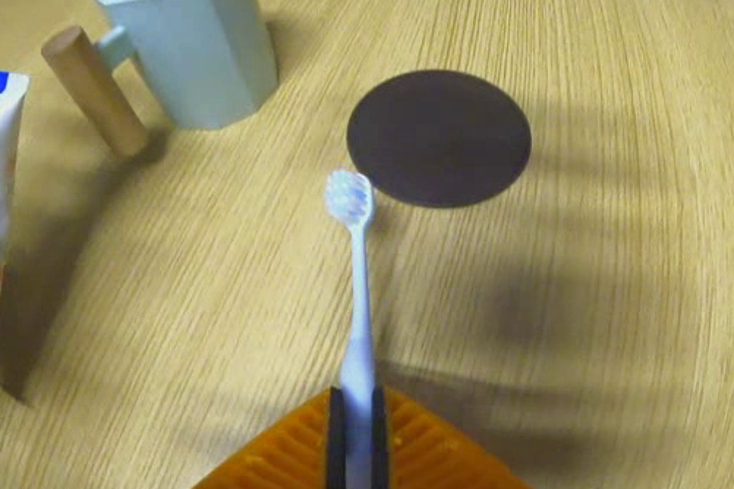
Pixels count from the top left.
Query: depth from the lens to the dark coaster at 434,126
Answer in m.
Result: Approx. 0.230 meters.
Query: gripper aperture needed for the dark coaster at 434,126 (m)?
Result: Approx. 0.089 meters.
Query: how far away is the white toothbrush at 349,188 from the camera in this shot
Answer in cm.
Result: Approx. 19.2 centimeters.
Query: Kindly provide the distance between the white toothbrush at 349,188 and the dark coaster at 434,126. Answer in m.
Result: Approx. 0.069 meters.
